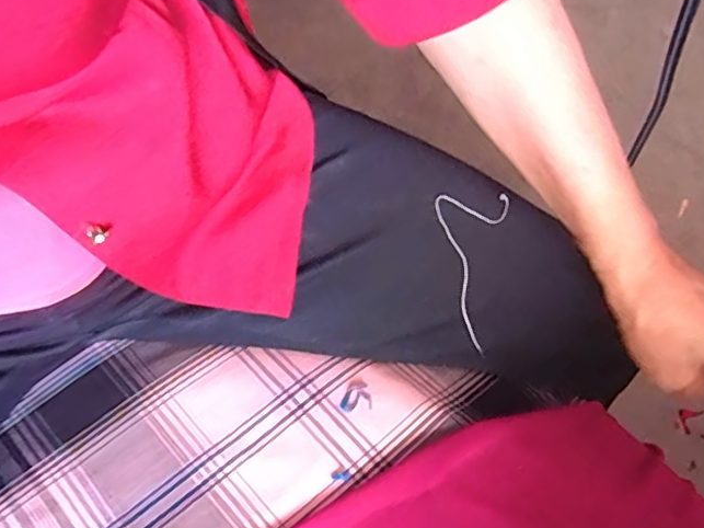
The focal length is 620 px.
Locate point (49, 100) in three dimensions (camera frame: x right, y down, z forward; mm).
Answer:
(-134, -73, 290)

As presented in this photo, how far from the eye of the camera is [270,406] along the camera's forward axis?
0.409 metres

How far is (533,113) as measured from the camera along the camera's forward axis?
1.058ft

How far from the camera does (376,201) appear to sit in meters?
0.404

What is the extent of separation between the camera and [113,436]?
40.5 cm

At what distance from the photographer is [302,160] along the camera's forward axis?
398 mm

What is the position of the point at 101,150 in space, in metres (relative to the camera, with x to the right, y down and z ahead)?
(-0.116, -0.052, 0.298)

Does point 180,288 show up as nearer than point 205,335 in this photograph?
Yes

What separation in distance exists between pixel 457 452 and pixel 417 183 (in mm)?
179

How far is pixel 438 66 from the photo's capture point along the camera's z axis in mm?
347

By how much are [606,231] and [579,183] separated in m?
0.029

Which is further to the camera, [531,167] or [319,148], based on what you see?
[319,148]

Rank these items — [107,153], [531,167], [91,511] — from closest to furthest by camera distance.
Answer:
[107,153], [531,167], [91,511]

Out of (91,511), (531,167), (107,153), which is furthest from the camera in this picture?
(91,511)

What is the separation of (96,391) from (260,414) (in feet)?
0.372

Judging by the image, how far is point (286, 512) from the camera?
0.375 meters

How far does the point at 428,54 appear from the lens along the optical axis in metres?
0.346

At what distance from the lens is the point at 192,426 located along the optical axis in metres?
0.405

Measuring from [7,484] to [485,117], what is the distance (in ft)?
1.206

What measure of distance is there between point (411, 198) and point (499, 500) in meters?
0.199

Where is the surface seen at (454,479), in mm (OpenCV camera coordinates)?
(64, 134, 374)

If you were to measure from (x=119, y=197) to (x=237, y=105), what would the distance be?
8.7 centimetres
